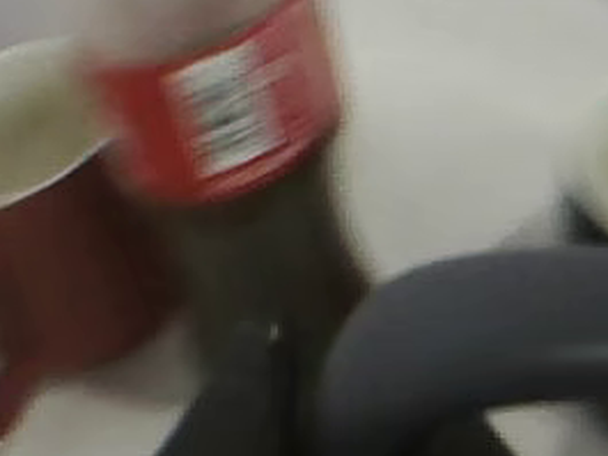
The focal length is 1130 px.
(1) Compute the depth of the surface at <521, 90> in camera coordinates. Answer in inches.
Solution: 17.2 inches
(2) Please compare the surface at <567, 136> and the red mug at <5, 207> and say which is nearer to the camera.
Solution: The red mug at <5, 207>
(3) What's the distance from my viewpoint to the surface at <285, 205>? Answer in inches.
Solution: 11.3 inches
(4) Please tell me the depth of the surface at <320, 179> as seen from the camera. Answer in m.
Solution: 0.293 meters
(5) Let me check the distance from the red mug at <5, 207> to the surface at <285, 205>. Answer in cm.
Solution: 9.2 centimeters
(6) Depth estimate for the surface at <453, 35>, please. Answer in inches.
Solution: 18.4 inches
